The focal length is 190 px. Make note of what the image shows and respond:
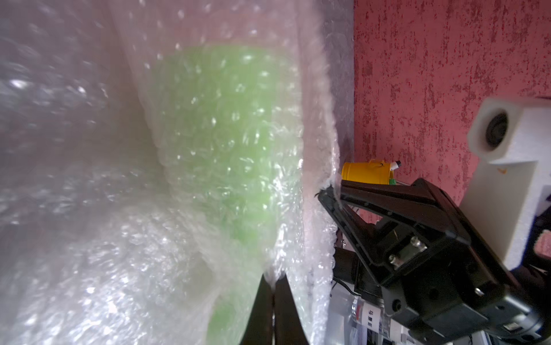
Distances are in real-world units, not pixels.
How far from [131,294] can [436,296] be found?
19.3cm

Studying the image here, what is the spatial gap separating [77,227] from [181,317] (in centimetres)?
10.1

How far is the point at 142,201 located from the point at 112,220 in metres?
0.017

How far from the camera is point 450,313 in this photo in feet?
0.362

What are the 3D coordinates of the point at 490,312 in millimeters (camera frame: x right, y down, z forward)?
(114, 70, 101)

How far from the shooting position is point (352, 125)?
24.02 inches

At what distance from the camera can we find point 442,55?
1.660 ft

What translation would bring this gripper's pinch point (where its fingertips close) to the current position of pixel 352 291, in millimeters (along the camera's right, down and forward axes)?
(156, 172, 287)

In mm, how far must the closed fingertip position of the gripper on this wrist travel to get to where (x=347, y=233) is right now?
82

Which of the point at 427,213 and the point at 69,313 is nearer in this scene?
the point at 69,313

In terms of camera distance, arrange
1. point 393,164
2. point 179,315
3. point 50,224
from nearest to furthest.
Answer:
1. point 50,224
2. point 179,315
3. point 393,164

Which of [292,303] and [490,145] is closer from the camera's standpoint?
[292,303]

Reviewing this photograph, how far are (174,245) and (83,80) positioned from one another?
0.359 feet

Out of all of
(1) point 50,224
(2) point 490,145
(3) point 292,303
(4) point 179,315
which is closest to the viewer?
(3) point 292,303

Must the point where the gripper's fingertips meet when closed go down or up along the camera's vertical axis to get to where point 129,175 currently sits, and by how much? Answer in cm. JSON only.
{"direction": "up", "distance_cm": 4.8}

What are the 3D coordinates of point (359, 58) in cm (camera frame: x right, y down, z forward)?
(27.7, -33.6, 61.9)

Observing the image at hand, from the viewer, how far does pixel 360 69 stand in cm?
62.3

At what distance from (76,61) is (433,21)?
729mm

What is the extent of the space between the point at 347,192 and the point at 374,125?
57.9 centimetres

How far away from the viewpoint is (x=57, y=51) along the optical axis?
0.307 feet

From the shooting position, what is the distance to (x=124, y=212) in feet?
0.390

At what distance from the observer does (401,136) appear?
1.942 feet

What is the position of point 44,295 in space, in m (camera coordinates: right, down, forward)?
(-0.112, 0.057, 0.094)

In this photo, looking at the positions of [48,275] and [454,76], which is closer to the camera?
[48,275]

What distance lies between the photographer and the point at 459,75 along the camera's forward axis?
49.5 cm

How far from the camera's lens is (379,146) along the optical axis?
0.634m

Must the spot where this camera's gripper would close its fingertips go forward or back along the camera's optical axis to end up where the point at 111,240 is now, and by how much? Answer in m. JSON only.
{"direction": "forward", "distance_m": 0.019}
